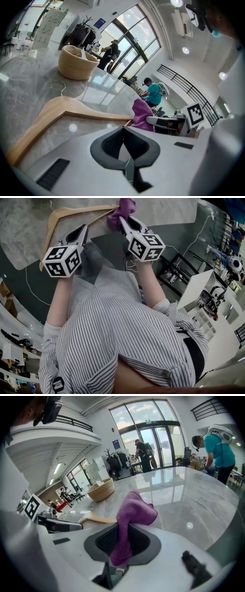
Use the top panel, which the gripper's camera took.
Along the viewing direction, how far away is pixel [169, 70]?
3.68 m.
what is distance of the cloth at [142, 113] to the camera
0.21 m.
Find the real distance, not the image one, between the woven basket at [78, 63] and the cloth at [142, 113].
0.29 m.
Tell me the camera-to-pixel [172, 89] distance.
3.40 m.
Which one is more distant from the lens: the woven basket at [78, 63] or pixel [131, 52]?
Pixel [131, 52].
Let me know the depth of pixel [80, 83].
0.20 m.
